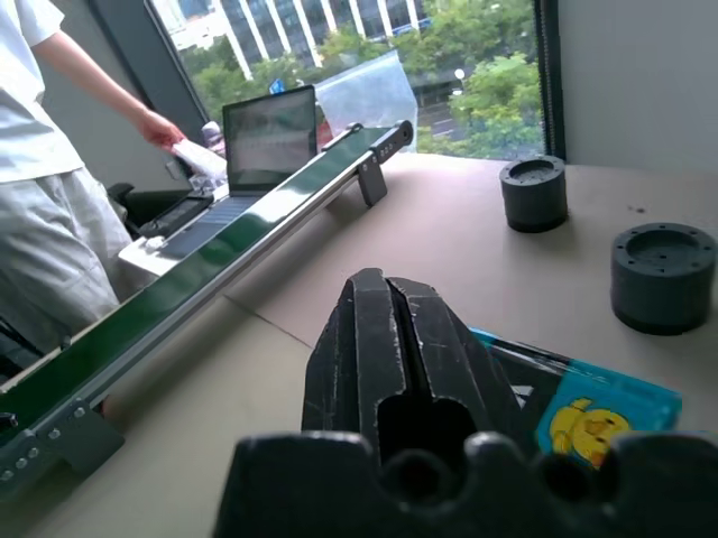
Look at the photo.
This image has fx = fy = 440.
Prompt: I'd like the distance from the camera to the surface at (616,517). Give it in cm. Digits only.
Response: 5.0

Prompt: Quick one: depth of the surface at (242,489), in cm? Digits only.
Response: 5.2

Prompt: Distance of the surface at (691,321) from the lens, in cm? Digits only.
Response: 29.3

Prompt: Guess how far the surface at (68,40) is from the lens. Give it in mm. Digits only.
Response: 933

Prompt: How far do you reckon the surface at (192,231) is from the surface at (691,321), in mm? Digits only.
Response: 836

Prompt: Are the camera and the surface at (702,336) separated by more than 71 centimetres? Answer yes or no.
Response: no

